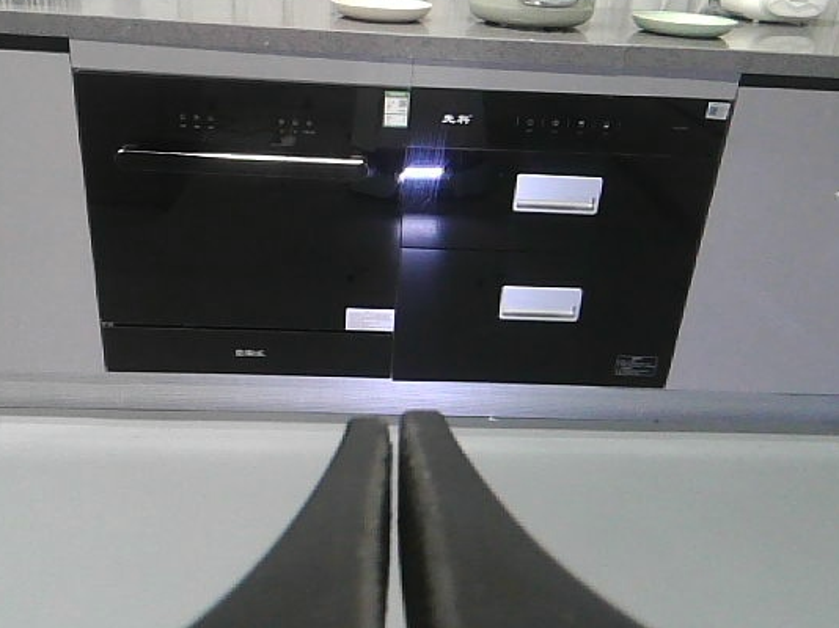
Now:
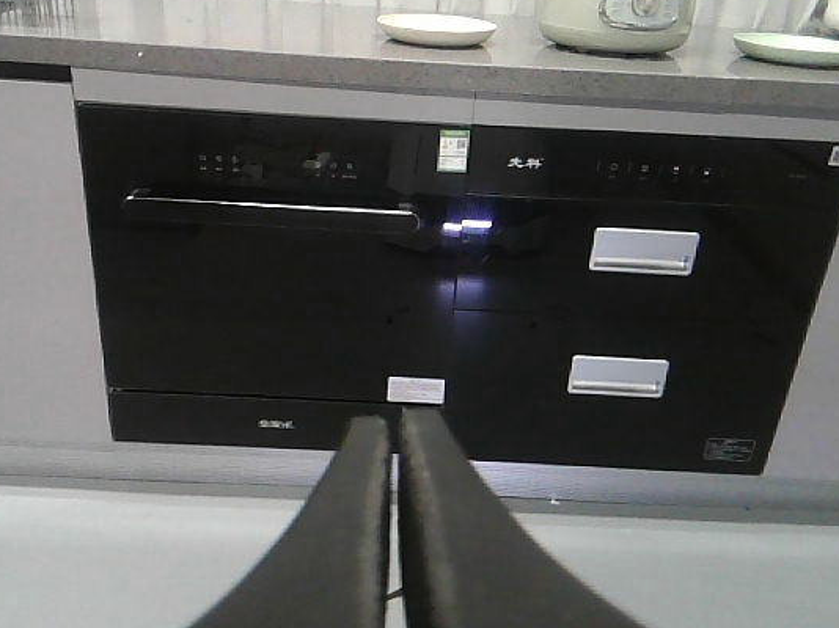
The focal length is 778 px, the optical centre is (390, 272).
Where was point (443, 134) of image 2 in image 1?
[387, 95]
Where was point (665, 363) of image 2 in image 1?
[579, 291]
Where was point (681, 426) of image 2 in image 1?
[595, 346]
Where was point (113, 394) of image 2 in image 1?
[106, 328]
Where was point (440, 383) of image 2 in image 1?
[391, 313]
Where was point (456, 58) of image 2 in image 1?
[396, 31]
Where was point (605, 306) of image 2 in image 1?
[528, 243]
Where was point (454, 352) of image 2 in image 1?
[402, 285]
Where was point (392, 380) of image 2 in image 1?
[349, 311]
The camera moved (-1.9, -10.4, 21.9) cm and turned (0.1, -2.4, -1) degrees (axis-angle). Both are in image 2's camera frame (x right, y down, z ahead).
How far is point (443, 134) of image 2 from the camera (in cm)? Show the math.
In image 1: (387, 95)
Lens distortion: small
With the camera's turn undone = (387, 95) rotated by (-0.1, 2.4, 1) degrees = (423, 97)
Disparity in y = 97 − 134 = -37 px
Pixels from centre = 97 − 272 = -175 px
Depth = (focal length × move down − pixels from centre × move ahead) ÷ disparity = (778 × (-10.4) − (-175) × 21.9) ÷ (-37) = (-8091.2 − (-3832.5)) ÷ (-37) = -4258.7 ÷ (-37) = 115.1 cm
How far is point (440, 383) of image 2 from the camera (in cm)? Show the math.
In image 1: (391, 313)
Lens distortion: small
With the camera's turn undone = (391, 313) rotated by (-0.1, 2.4, 1) degrees = (423, 315)
Disparity in y = 315 − 383 = -68 px
Pixels from centre = 315 − 272 = 43 px
Depth = (focal length × move down − pixels from centre × move ahead) ÷ disparity = (778 × (-10.4) − 43 × 21.9) ÷ (-68) = (-8091.2 − 941.7) ÷ (-68) = -9032.9 ÷ (-68) = 132.8 cm
